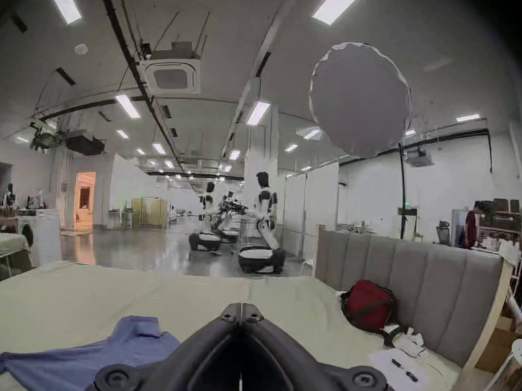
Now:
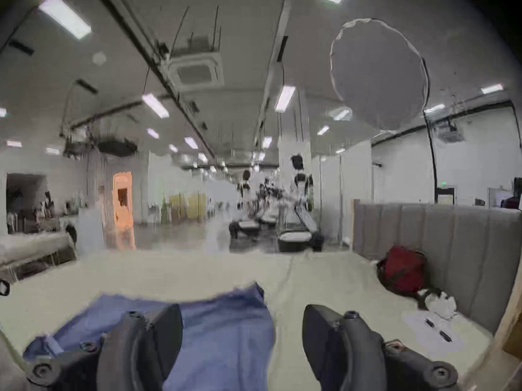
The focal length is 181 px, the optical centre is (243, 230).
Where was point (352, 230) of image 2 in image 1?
[315, 254]
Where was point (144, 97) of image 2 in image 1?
[117, 96]
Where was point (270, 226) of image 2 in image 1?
[231, 239]
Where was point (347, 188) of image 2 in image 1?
[311, 206]
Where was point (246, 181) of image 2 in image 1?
[209, 193]
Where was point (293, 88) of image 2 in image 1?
[267, 104]
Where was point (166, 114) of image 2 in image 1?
[137, 116]
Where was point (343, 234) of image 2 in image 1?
[305, 252]
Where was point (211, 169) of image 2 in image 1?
[177, 176]
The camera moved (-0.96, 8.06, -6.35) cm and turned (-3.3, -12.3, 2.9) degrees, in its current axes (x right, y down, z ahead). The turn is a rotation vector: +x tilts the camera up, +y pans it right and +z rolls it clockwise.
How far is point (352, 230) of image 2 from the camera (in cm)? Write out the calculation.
In image 1: (315, 254)
Lens distortion: too large to triangulate
Depth ≈ 115.9 cm
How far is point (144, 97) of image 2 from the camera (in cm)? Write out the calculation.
In image 1: (117, 96)
Lens distortion: too large to triangulate
Depth ≈ 304.3 cm
